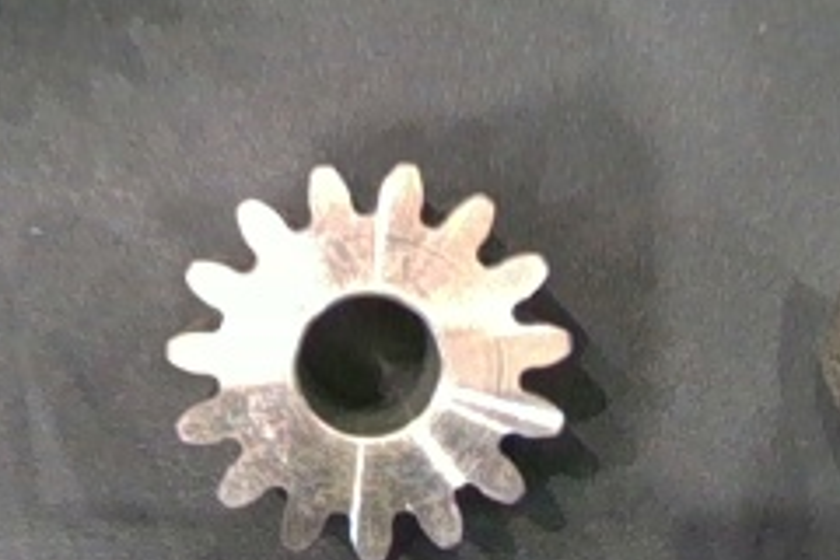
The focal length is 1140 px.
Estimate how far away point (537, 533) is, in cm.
14.6
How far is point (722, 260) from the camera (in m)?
0.141
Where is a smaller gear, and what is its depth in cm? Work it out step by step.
Location: (404, 306)
Endpoints: (191, 373), (565, 358)
Size in pixels = sqrt((565 - 191)^2 + (373 - 358)^2) = 374 px
True size ≈ 3.8 cm
Distance = focal length * true size / size in pixels = 1140 * 3.8 / 374 = 11.6 cm
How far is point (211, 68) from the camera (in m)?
0.141
